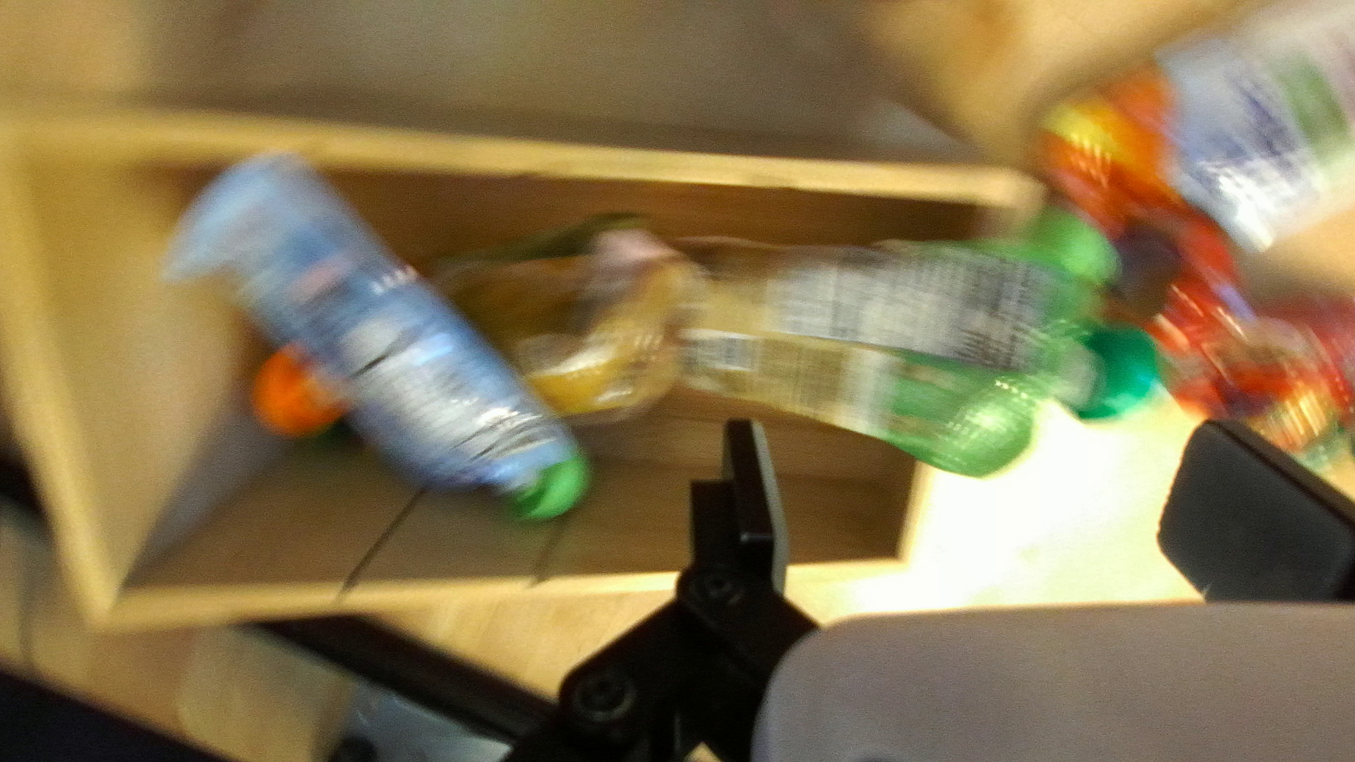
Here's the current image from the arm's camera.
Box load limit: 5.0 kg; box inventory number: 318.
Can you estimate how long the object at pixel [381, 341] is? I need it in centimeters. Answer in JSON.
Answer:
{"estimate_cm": 15}
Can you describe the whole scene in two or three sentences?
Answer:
A blurry view from a gripper shows a wooden box with several plastic bottles in and across it, including a blue-tinted one and green-tinted ones. Shiny red and orange items lie to the right of the box. Black gripper parts and a smooth grey shape are visible along the bottom.
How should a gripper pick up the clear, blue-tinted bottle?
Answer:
Grip it gently around the middle so that the thin plastic isn't crushed.
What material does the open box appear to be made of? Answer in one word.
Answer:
Wood
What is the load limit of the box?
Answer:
The load limit of the box is 5.0 kg.
